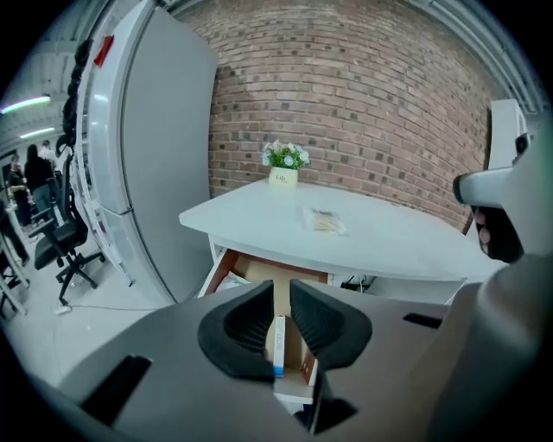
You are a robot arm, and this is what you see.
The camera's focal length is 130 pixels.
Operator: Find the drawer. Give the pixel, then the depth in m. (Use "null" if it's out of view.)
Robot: (227, 269), 0.371 metres
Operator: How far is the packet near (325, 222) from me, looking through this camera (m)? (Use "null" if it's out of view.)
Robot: Approx. 0.224 metres
